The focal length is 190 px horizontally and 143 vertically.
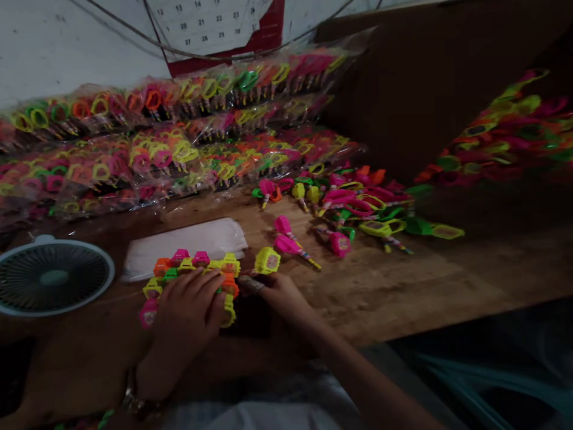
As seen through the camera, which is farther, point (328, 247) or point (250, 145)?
point (250, 145)

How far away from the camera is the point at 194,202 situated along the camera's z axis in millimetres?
513

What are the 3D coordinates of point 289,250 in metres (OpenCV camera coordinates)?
(0.005, 0.102, 0.428)

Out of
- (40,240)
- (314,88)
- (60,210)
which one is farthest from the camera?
(314,88)

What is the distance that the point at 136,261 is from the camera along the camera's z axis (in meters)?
0.353

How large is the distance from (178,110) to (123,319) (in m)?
0.681

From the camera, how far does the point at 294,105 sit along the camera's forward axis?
0.596m

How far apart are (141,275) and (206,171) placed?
38.9 cm

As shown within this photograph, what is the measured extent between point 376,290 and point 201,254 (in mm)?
321

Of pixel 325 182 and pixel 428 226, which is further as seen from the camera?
pixel 325 182

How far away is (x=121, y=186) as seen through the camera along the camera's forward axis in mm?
388

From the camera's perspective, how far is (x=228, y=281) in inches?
10.45

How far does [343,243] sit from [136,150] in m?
0.518

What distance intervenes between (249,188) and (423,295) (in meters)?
0.468

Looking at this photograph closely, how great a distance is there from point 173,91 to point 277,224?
1.728 ft

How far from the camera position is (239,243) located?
0.414 meters

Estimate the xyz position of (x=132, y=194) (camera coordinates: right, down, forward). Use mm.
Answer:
(-407, -73, 406)

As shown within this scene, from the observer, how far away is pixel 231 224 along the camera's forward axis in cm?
44.9

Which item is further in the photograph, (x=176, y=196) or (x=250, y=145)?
(x=250, y=145)

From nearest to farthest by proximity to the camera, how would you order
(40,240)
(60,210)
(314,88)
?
(40,240)
(60,210)
(314,88)

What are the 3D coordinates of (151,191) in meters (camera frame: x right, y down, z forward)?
(-0.363, -0.086, 0.430)

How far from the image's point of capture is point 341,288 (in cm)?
39.1

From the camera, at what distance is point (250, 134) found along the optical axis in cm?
62.7
